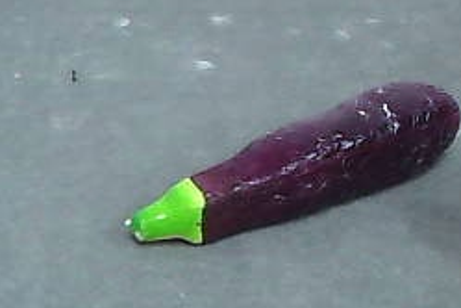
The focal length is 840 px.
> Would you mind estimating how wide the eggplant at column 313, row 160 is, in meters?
About 0.039 m.
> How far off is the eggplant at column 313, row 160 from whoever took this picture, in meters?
About 0.357 m.
